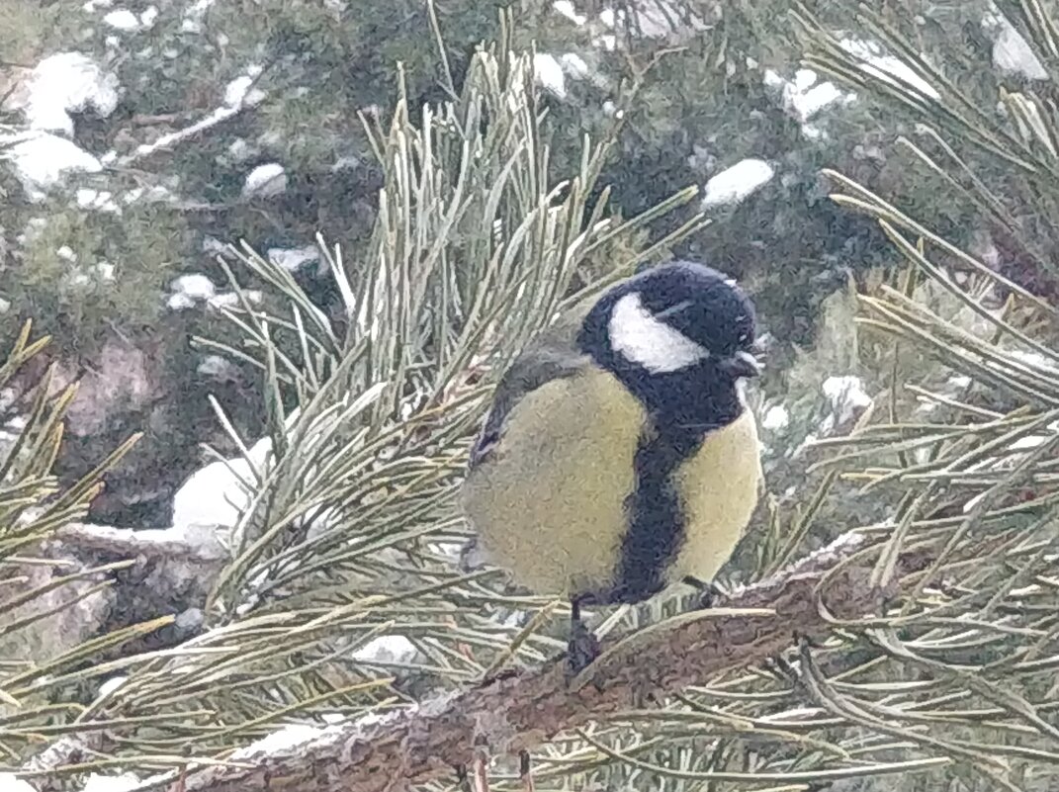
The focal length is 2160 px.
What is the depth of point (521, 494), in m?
0.48
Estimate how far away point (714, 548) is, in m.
0.48
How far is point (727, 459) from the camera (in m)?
0.48
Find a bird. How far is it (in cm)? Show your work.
Pixel: (622, 447)
Edges: (568, 660), (711, 269)
Span in pixels = √((711 - 568)² + (660 - 269)²) = 416 px
Physical span ≈ 9.3 cm
Distance from the camera = focal length · physical span / span in pixels = 2160 · 9.3 / 416 = 48.3 cm
